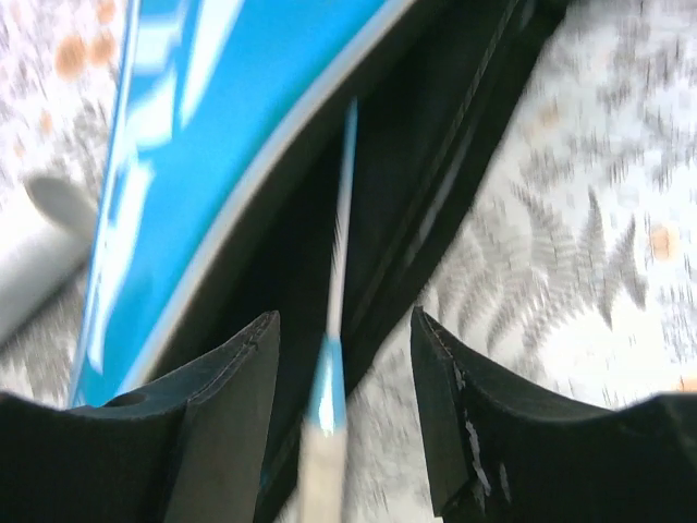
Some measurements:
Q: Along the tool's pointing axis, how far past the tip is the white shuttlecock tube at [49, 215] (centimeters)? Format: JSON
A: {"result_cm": 14.6}
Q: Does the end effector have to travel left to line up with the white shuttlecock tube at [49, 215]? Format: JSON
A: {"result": true}
